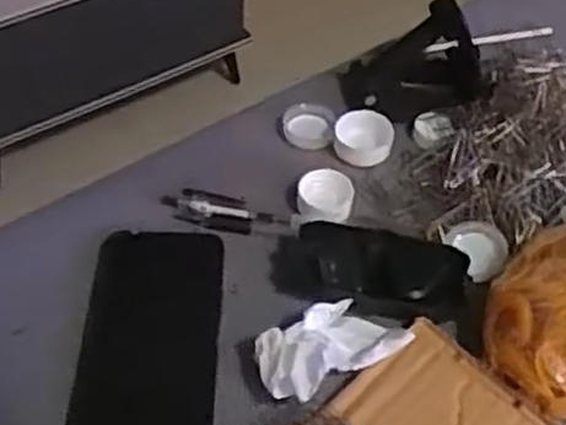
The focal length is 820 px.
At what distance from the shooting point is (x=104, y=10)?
132.8cm

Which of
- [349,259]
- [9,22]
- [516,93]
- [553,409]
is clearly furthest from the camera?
[9,22]

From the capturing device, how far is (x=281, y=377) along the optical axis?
1.504ft

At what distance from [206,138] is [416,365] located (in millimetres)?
250

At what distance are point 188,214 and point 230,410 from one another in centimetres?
14.7

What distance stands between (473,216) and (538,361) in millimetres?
130

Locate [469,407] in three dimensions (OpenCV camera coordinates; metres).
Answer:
(0.107, 0.112, 0.476)

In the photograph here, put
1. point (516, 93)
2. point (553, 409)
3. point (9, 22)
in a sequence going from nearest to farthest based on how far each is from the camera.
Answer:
1. point (553, 409)
2. point (516, 93)
3. point (9, 22)

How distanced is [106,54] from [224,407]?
1.02m

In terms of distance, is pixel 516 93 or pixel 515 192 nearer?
pixel 515 192

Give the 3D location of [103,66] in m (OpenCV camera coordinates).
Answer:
(-0.312, -0.253, 1.410)

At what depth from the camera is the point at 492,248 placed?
0.55m

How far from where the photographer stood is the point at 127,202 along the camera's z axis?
1.870 ft

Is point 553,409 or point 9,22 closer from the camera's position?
point 553,409

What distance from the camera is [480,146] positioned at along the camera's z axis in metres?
0.57

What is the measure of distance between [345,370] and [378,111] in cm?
21.9

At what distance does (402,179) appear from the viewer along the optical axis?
1.970 ft

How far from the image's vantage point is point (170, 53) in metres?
1.46

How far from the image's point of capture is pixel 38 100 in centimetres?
142.5

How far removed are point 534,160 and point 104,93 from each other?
106.1 centimetres

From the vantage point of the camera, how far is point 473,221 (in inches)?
21.99

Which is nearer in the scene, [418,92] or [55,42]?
[418,92]

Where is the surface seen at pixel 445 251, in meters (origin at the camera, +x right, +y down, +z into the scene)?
(0.104, 0.025, 0.527)
